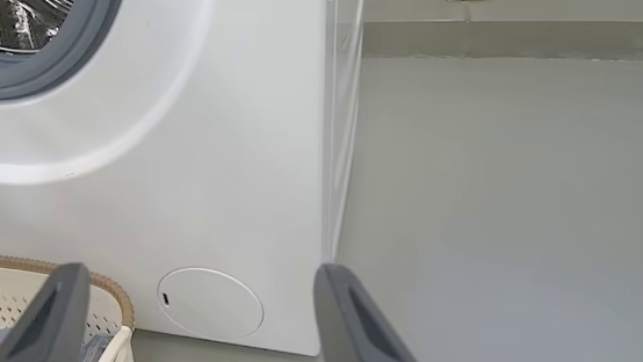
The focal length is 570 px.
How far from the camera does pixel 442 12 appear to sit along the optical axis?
110.0 cm

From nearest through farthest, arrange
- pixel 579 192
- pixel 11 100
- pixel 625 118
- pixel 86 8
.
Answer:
pixel 86 8, pixel 11 100, pixel 579 192, pixel 625 118

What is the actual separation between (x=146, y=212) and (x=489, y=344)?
0.355 metres

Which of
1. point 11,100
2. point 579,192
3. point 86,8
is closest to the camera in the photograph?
point 86,8

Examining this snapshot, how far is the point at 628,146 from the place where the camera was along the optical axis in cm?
89.6

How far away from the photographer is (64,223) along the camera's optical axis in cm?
48.5

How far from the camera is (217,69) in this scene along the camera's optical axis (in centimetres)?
37.8

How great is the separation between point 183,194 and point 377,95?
0.629m

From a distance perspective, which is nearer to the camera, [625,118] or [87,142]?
[87,142]

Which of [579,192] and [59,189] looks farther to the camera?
[579,192]

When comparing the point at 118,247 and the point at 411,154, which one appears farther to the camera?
the point at 411,154

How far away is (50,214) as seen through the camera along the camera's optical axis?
1.576 ft

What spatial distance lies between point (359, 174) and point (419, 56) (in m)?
0.378

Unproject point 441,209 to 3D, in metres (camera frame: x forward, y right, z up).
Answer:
(0.776, 0.145, -0.037)

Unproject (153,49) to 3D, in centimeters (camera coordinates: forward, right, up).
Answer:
(39.2, -11.6, 9.3)

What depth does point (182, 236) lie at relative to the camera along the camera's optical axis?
1.562ft

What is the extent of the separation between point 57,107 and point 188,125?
0.120m

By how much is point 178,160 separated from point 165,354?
24.2 centimetres

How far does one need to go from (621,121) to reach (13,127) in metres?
0.848

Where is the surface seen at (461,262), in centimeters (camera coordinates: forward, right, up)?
(69.6, 15.1, -9.3)

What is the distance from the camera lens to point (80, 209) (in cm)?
47.2

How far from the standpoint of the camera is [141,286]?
20.67 inches

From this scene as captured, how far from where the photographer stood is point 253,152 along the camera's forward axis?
1.362 feet
